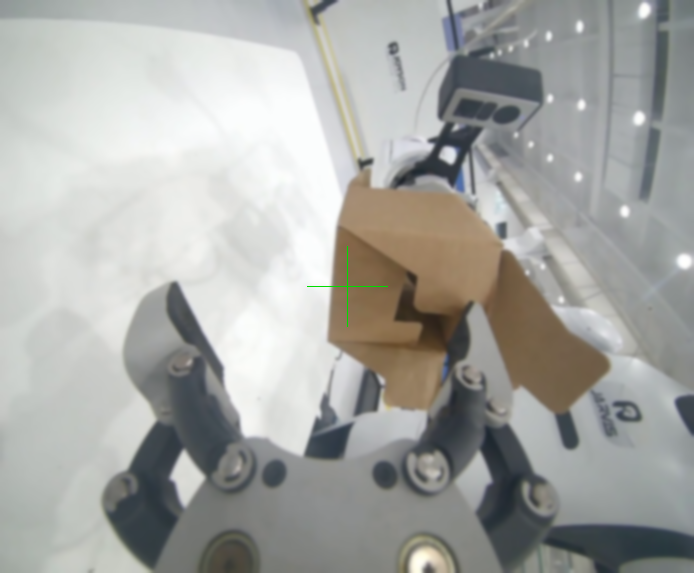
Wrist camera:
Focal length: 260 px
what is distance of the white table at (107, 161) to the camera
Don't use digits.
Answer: Twenty-one centimetres.
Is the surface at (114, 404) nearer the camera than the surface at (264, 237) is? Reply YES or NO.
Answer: YES.
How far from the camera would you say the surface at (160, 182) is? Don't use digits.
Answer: Twenty-five centimetres.
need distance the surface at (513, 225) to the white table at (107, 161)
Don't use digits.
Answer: Six hundred sixty centimetres.
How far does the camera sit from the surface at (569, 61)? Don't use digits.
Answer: Three hundred sixty-one centimetres.
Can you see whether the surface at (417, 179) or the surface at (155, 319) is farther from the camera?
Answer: The surface at (417, 179).
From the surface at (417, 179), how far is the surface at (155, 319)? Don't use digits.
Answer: Twenty-five centimetres.
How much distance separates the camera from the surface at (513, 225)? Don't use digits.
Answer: Five hundred thirty centimetres.
